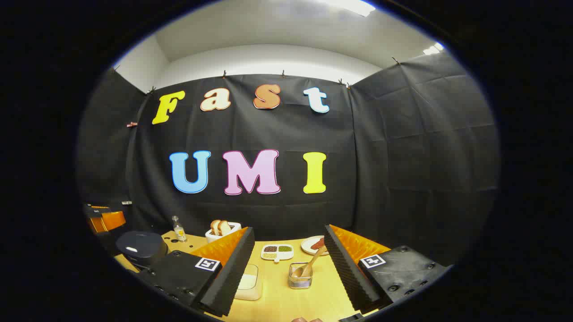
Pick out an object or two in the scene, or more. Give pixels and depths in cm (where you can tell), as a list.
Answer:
- dark rice cooker (141, 248)
- wire chopstick holder (300, 281)
- wooden spoon (312, 263): 35.7 cm
- plate (306, 245): 64.1 cm
- white toaster (212, 237): 49.2 cm
- small bottle (179, 229): 57.6 cm

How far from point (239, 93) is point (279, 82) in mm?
362

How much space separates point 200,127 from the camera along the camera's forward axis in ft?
2.739

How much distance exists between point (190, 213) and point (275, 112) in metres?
1.022

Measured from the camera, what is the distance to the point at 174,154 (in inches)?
29.82

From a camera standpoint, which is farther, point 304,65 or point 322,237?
point 304,65

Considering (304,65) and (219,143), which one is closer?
(219,143)

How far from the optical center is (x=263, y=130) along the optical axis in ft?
3.075

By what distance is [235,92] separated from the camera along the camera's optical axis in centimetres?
91.1

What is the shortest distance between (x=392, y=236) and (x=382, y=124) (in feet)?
3.099

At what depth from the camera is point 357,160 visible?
1.059 meters

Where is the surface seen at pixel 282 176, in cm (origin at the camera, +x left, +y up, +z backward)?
(3.6, -9.1, -92.0)

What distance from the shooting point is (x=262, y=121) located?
3.104 ft

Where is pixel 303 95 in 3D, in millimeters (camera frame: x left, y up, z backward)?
(-126, 653, -1079)

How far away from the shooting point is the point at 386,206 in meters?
0.779

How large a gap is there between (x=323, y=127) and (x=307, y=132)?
0.151 meters

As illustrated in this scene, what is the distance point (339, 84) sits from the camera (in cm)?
121.7

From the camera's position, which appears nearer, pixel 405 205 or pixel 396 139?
pixel 405 205
